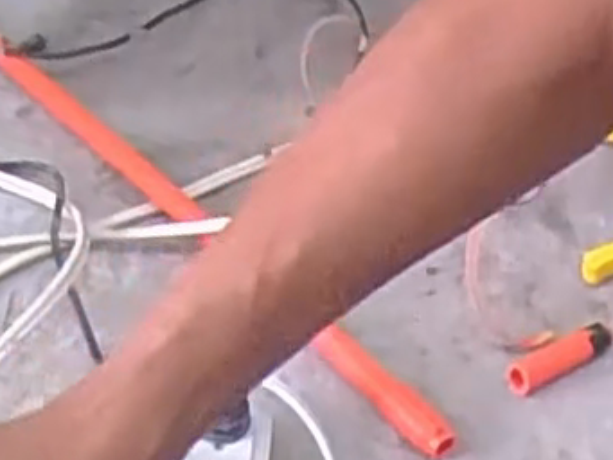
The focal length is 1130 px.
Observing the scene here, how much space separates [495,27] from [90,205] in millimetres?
646

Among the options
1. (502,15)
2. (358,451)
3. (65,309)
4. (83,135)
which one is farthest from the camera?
(83,135)

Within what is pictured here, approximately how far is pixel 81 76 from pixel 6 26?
245mm

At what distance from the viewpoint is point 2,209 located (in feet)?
3.033

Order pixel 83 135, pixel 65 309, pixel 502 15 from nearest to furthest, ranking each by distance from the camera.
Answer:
pixel 502 15, pixel 65 309, pixel 83 135

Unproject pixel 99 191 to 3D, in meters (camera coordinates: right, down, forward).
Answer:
(-0.175, -0.033, 0.964)

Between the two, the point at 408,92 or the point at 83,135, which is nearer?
the point at 408,92

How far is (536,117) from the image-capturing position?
0.381m

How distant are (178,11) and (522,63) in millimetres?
848

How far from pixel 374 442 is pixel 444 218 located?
0.352 metres

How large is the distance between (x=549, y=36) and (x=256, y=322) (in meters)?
0.134

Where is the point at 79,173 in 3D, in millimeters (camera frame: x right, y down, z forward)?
(-195, -49, 978)

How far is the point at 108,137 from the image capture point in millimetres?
971

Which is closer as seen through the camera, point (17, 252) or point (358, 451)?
point (358, 451)

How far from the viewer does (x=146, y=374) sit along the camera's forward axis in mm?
361

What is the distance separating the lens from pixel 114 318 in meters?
0.793

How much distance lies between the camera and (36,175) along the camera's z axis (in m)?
0.937

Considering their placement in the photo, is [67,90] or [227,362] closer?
[227,362]

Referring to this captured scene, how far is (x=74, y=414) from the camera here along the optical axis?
36.4cm

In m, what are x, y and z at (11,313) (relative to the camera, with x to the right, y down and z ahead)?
(-0.213, 0.060, 0.826)

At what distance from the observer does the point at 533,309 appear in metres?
0.839

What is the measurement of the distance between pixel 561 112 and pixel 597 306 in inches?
19.02

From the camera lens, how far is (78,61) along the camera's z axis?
3.486ft
